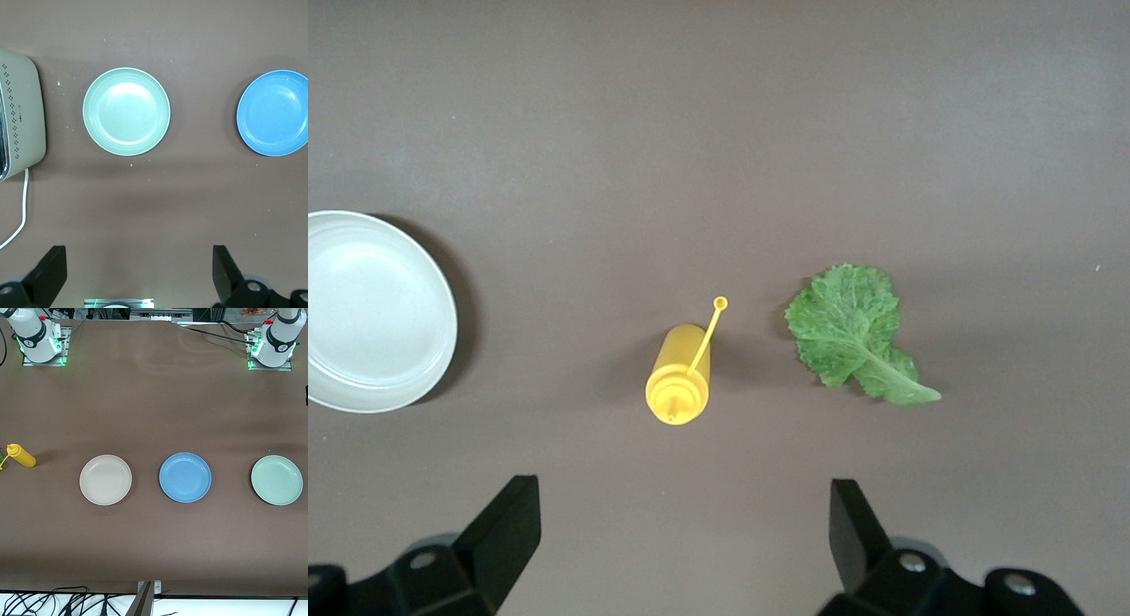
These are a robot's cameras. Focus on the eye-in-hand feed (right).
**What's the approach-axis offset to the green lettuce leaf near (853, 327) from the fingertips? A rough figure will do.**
approximately 33 cm

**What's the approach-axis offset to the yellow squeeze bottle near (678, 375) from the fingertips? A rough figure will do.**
approximately 20 cm

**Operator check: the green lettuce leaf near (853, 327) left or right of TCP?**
right

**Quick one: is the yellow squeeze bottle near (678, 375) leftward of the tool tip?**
yes

